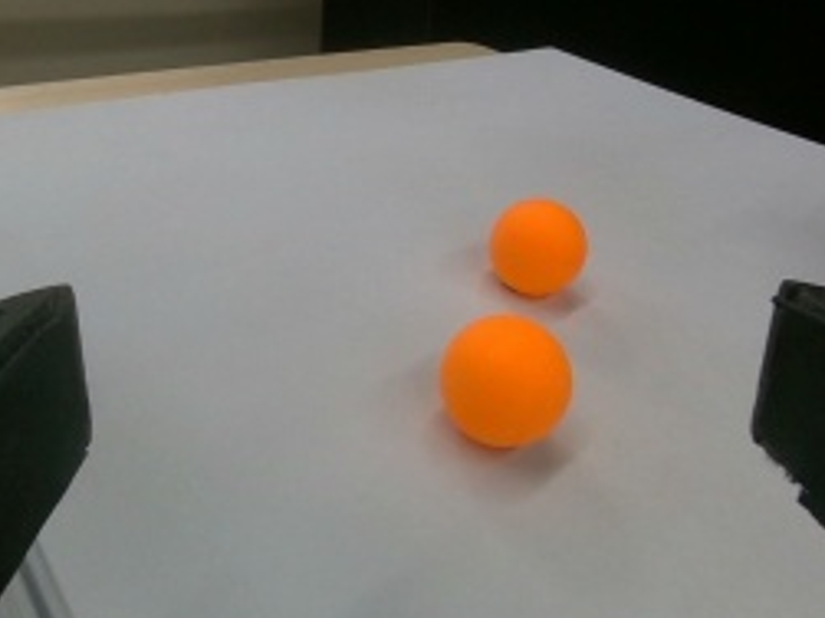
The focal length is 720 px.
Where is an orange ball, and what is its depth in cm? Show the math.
Pixel: (504, 366)
Endpoints: (442, 381), (570, 381)
Size in the image = 570 - 442 = 128 px
Physical size: about 3.7 cm
Depth = focal length * physical size / size in the image = 720 * 3.7 / 128 = 20.8 cm
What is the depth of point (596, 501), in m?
0.21
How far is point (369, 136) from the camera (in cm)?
43.0
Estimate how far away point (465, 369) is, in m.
0.21
